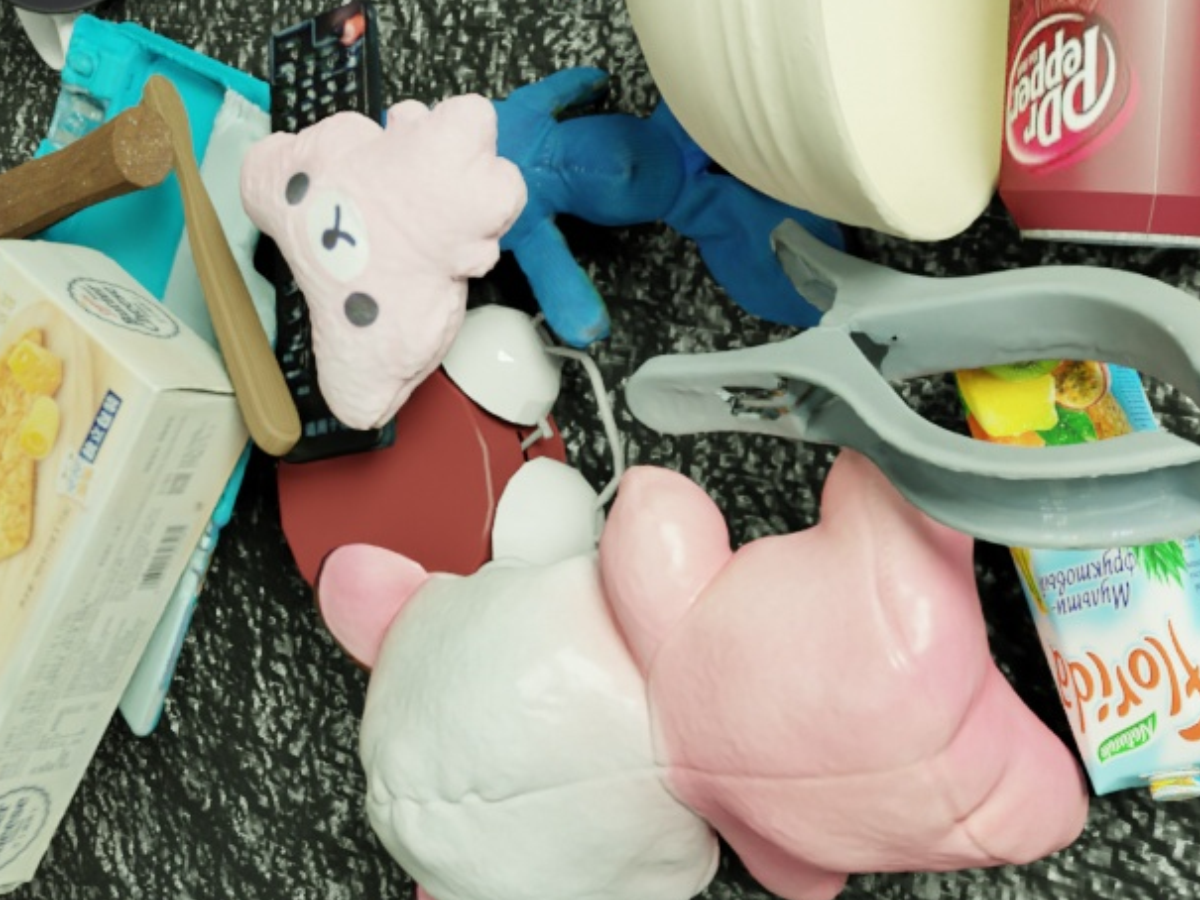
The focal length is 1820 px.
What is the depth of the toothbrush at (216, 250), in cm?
61.8
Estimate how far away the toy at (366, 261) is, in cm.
54.2
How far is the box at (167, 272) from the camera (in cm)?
69.7
